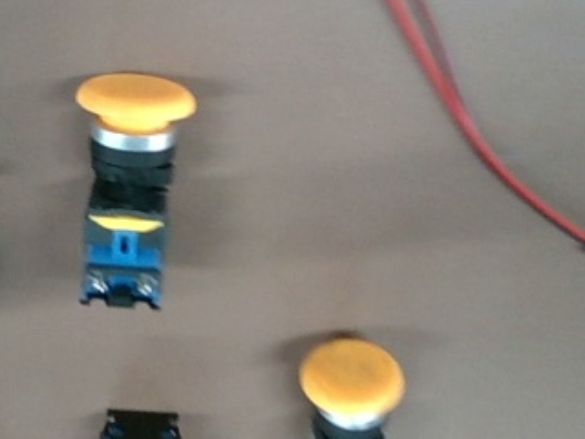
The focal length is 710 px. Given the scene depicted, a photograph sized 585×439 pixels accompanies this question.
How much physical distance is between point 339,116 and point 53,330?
146 mm

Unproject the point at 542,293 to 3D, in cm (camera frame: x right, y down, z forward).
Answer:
(10.3, 3.1, 31.5)

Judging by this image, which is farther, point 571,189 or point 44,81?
point 571,189

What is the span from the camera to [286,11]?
0.809 ft

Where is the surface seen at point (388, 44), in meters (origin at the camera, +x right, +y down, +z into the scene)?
(0.033, -0.062, 0.257)

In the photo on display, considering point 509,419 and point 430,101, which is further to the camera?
point 509,419

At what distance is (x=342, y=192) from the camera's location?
0.28 meters

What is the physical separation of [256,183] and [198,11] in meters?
0.07

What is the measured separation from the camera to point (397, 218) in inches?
11.36

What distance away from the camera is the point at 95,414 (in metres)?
0.31

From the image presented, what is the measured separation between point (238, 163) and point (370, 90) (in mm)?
55

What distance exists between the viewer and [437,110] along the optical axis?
271mm

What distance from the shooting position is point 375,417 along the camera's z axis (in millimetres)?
281

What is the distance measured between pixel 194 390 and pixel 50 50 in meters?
0.16

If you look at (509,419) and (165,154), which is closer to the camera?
(165,154)

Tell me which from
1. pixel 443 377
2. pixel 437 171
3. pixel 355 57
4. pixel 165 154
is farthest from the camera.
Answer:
pixel 443 377

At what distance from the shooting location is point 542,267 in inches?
12.16

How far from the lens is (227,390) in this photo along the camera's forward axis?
31.4 centimetres

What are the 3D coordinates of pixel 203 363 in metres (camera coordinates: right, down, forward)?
(-0.039, 0.062, 0.305)

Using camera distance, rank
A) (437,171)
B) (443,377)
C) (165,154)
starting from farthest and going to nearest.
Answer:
(443,377)
(437,171)
(165,154)

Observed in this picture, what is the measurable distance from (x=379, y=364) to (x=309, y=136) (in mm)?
95

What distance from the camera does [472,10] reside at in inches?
10.12
